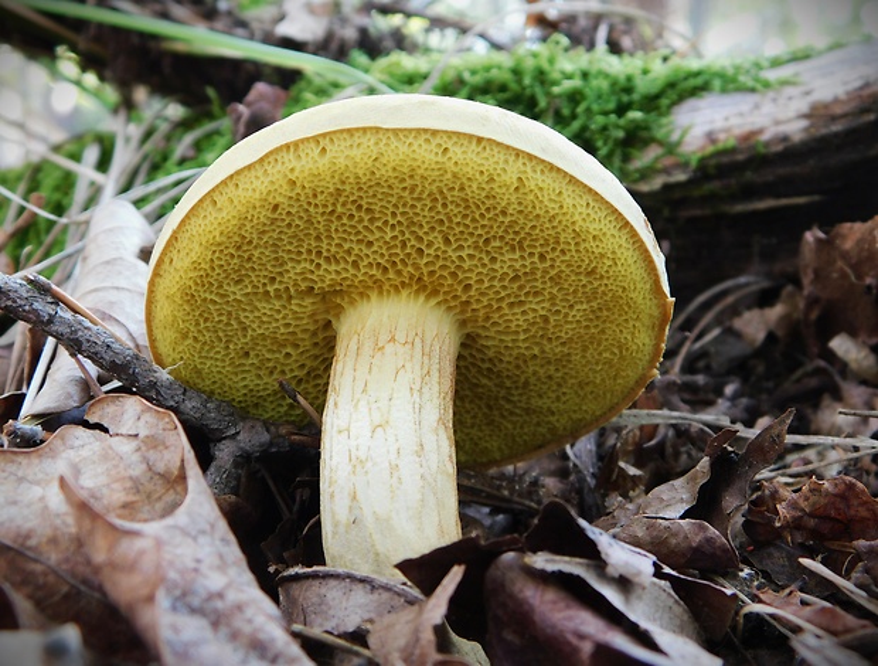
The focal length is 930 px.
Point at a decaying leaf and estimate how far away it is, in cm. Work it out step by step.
Position in the image: (104, 296)
Opposite edges: (64, 410), (135, 209)
Span in pixels = √((135 - 64)² + (410 - 209)²) = 213 px
Real span ≈ 3.8 cm
Depth = focal length · real span / span in pixels = 930 · 3.8 / 213 = 16.6 cm
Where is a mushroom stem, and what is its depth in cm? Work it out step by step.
Position in the image: (391, 434)
Opposite edges: (380, 573), (402, 295)
Span in pixels = √((402 - 380)² + (573 - 295)²) = 279 px
Real span ≈ 4.2 cm
Depth = focal length · real span / span in pixels = 930 · 4.2 / 279 = 14.0 cm
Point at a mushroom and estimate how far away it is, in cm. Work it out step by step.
Position in the image: (409, 299)
Opposite edges: (150, 286), (669, 316)
Span in pixels = √((669 - 150)² + (316 - 286)²) = 520 px
Real span ≈ 7.9 cm
Depth = focal length · real span / span in pixels = 930 · 7.9 / 520 = 14.1 cm
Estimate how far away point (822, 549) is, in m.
0.139
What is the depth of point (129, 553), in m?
0.105
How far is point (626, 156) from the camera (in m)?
0.198
